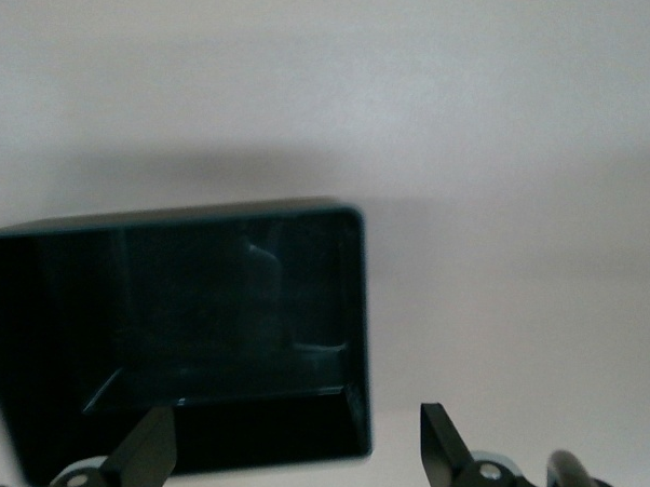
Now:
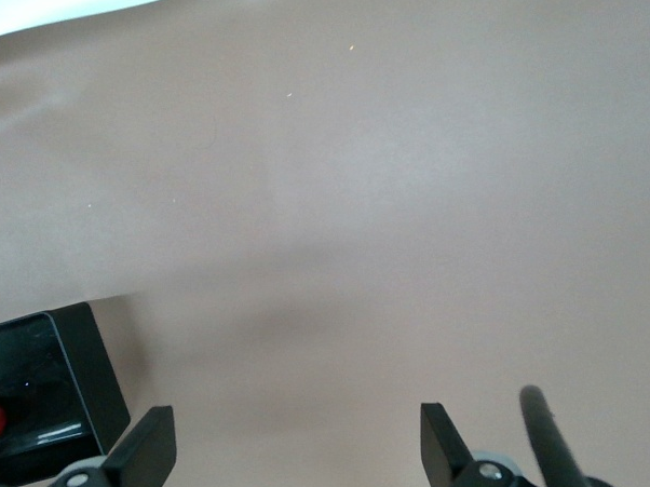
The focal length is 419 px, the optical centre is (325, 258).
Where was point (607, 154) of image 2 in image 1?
[588, 168]
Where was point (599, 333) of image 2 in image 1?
[510, 399]
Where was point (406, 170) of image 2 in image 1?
[294, 125]
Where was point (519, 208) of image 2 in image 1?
[450, 220]
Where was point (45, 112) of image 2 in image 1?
out of view
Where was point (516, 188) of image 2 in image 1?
[453, 189]
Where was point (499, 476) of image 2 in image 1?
on the gripper
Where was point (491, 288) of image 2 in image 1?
[386, 323]
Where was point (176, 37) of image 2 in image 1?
out of view
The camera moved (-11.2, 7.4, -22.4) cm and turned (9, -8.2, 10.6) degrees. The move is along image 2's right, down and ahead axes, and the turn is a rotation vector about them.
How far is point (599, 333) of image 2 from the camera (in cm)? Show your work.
Same point in image 1: (510, 399)
Lens distortion: small
Corrected for the turn = (510, 399) rotated by (-9, 8.2, -10.6) degrees = (636, 444)
Parallax in y = 444 - 333 = 111 px
Pixels from centre = 444 - 258 = 186 px
Depth = (focal length * move down - pixels from centre * move ahead) / parallax = (419 * 7.4 - 186 * (-22.4)) / 111 = (3100.6 - (-4166.4)) / 111 = 7267 / 111 = 65.5 cm
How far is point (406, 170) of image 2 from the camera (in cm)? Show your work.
Same point in image 1: (294, 125)
Lens distortion: small
Corrected for the turn = (294, 125) rotated by (-9, 8.2, -10.6) degrees = (337, 197)
Parallax in x = 337 - 406 = -69 px
Pixels from centre = 337 - 325 = 12 px
Depth = (focal length * move right - pixels from centre * move ahead) / parallax = (419 * (-11.2) - 12 * (-22.4)) / (-69) = (-4692.8 - (-268.8)) / (-69) = -4424 / (-69) = 64.1 cm
